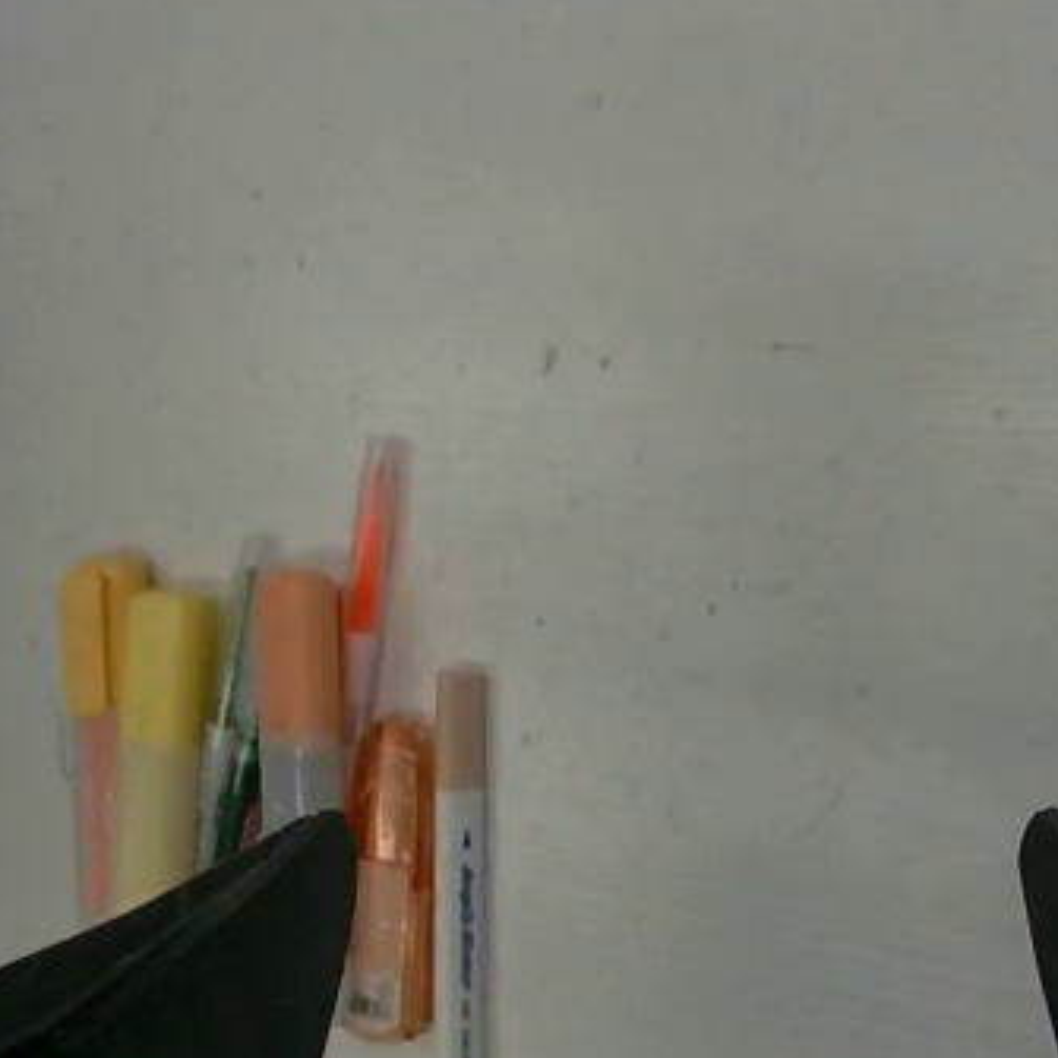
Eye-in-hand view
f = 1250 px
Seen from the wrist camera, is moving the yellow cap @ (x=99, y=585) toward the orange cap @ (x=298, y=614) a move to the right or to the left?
right

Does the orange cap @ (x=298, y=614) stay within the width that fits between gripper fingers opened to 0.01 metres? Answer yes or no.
No

